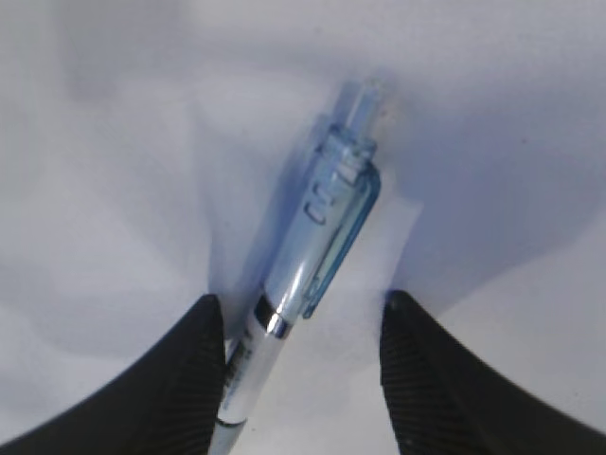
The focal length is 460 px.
Wrist-cam up/down from the gripper's centerline toward the pen = up
the pen lateral offset from the fingertips = right by 8 millimetres
viewer distance to the pen = 98 millimetres
